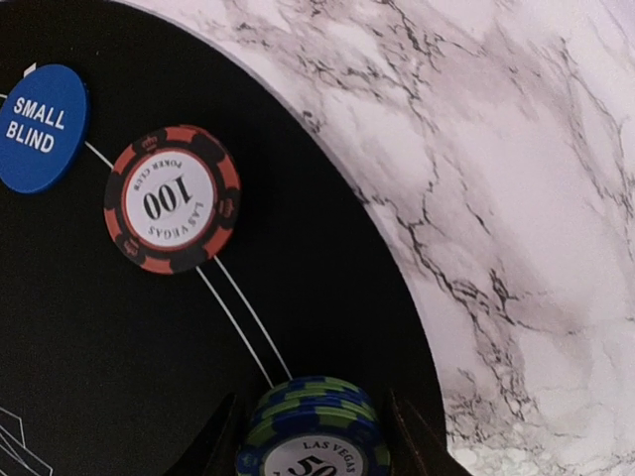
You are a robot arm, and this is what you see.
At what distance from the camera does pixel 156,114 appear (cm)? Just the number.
9.9
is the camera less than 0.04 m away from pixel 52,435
No.
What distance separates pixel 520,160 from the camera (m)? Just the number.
0.111
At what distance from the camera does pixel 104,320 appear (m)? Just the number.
0.097
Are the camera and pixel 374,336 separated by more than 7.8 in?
No.
